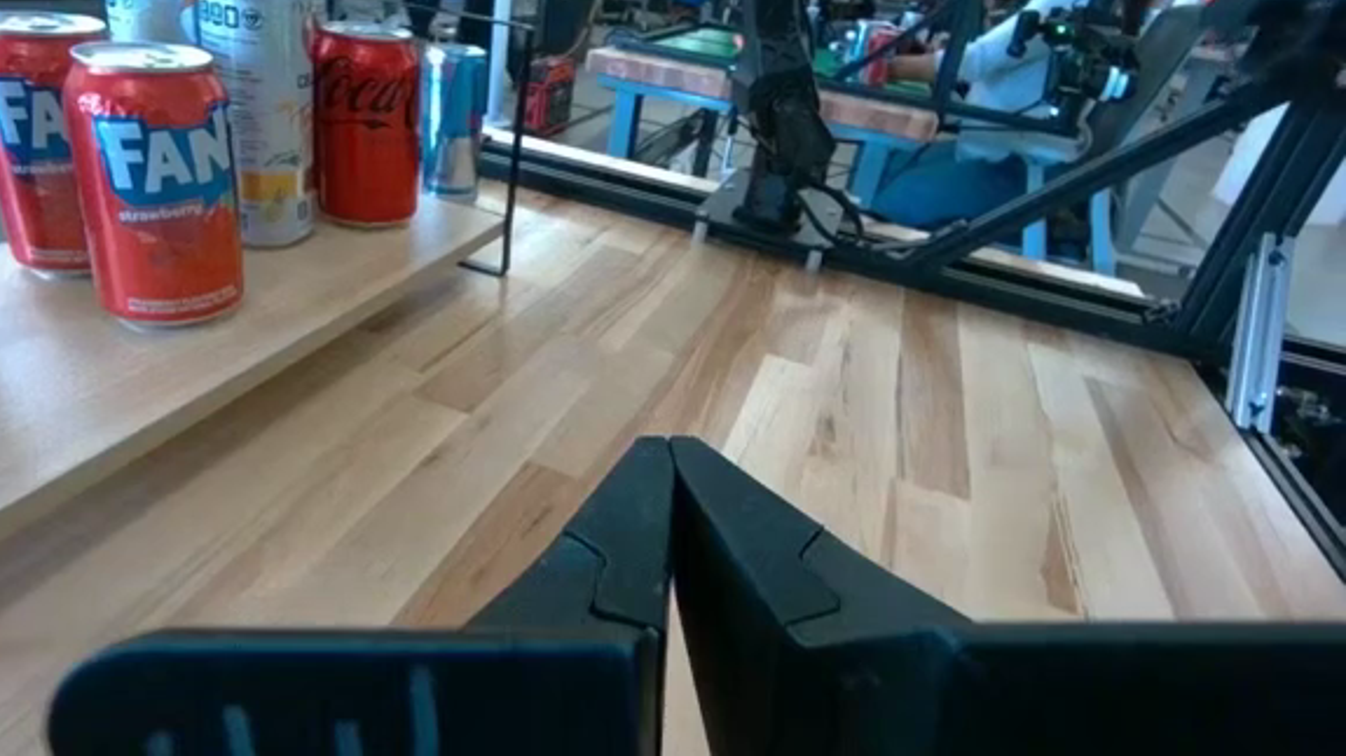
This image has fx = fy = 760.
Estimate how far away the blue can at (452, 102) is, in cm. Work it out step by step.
Real size ≈ 10.9 cm
Endpoints: (452, 45), (452, 197)
Apparent size = 197 − 45 = 152 px
Distance = focal length × real size ÷ apparent size = 760 × 10.9 ÷ 152 = 54.5 cm
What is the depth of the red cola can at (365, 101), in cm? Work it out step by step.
Real size ≈ 12.1 cm
Endpoints: (365, 24), (365, 225)
Apparent size = 225 − 24 = 201 px
Distance = focal length × real size ÷ apparent size = 760 × 12.1 ÷ 201 = 45.8 cm
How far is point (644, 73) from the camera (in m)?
1.77
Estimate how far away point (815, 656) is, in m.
0.05
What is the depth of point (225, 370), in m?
0.34
